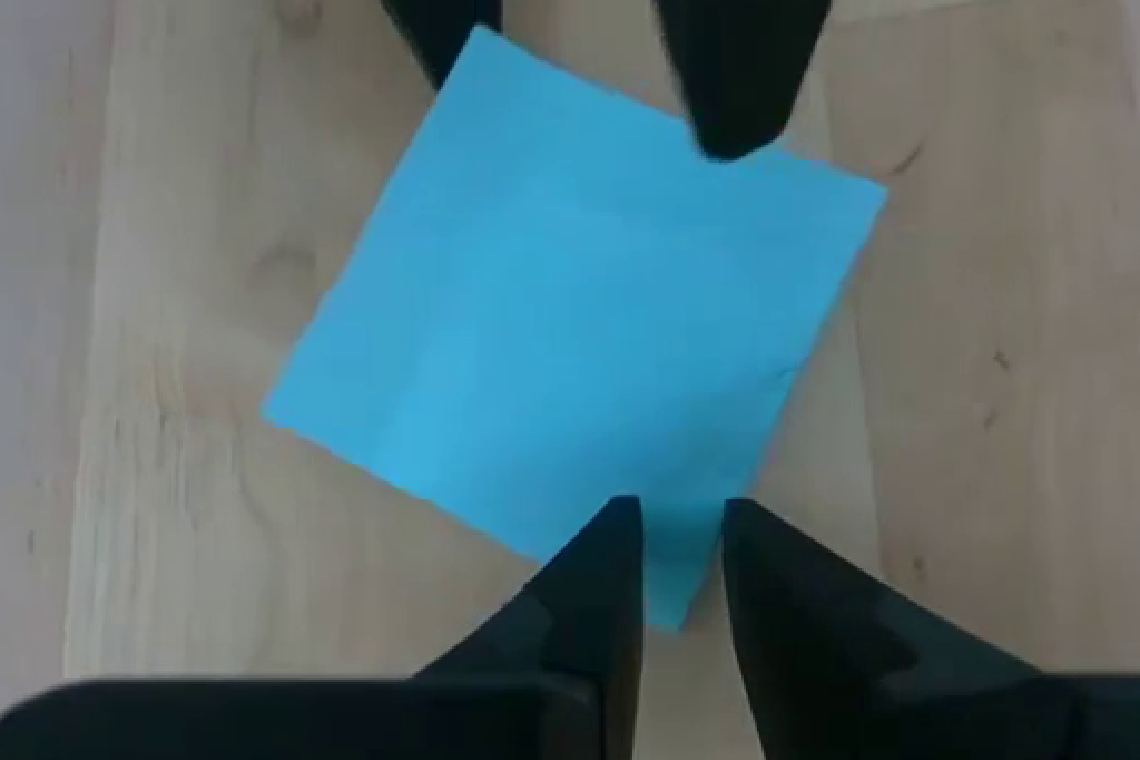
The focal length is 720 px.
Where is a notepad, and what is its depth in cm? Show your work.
Position in the image: (553, 348)
Opposite edges: (470, 522), (672, 117)
Size in pixels = √((672 − 470)² + (522 − 117)²) = 453 px
Real size ≈ 7.0 cm
Depth = focal length × real size ÷ size in pixels = 720 × 7.0 ÷ 453 = 11.1 cm
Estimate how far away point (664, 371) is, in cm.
10.6
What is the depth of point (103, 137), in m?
0.14
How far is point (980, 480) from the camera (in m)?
0.10
